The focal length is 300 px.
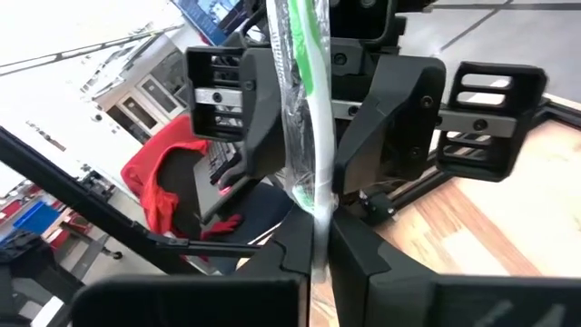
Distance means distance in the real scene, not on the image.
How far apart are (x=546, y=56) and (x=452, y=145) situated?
245.6cm

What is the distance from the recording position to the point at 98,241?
3.462 metres

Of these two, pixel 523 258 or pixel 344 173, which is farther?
pixel 523 258

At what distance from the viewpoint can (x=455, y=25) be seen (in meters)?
2.968

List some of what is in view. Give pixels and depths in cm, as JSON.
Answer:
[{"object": "wrapped toothbrush", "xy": [304, 100], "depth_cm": 8.5}]

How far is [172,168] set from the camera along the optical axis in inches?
59.22

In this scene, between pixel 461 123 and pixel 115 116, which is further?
pixel 115 116

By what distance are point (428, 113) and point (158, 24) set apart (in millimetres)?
4846

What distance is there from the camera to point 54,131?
136.44 inches

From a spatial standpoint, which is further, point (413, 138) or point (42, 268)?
point (42, 268)

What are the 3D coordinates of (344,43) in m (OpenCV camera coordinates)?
(0.029, -0.065, 0.158)

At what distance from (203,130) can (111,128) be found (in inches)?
169.30

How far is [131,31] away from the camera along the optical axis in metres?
3.907

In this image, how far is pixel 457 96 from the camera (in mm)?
148

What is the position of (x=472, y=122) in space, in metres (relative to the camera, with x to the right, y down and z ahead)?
(0.089, -0.021, 0.144)

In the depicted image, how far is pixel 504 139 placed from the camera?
0.144m

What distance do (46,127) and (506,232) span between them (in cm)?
440.4

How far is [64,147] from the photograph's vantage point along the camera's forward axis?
11.587ft
